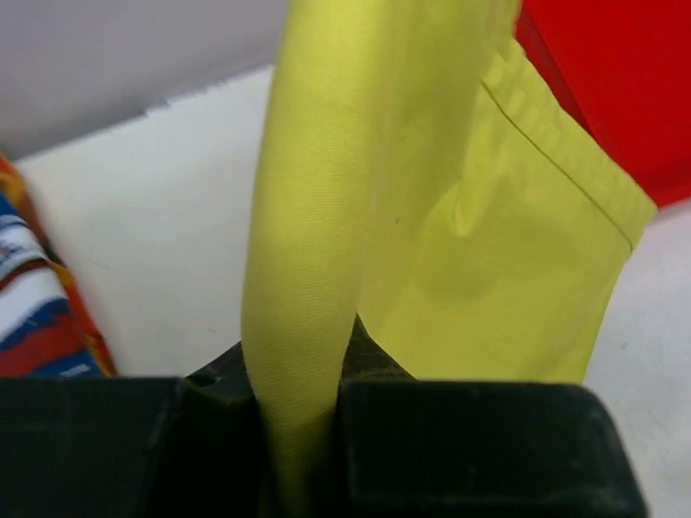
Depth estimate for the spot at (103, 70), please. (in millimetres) 333 millimetres
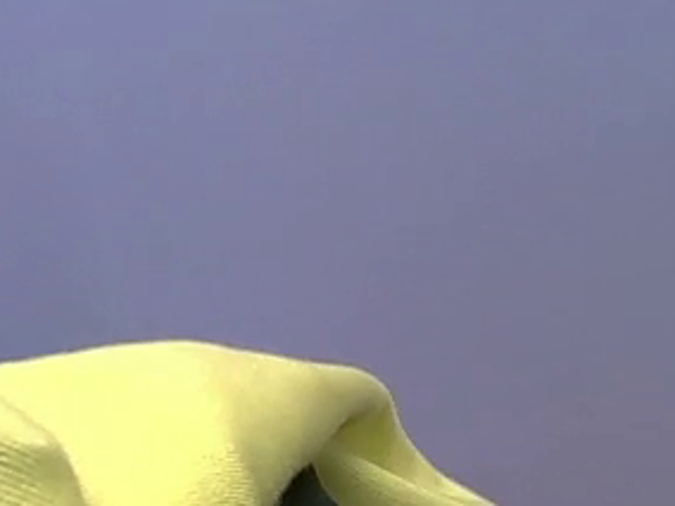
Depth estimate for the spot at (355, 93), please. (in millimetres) 514 millimetres
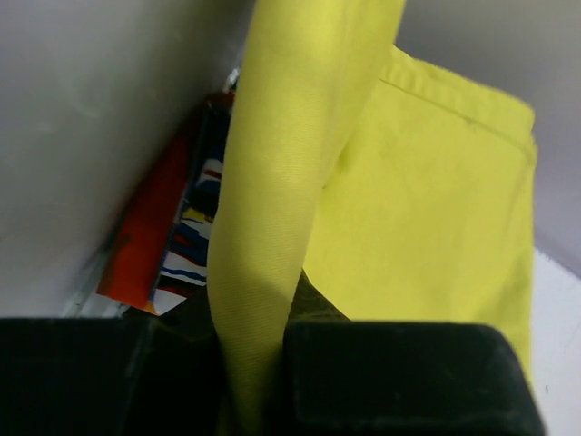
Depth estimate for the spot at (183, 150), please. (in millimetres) 302 millimetres
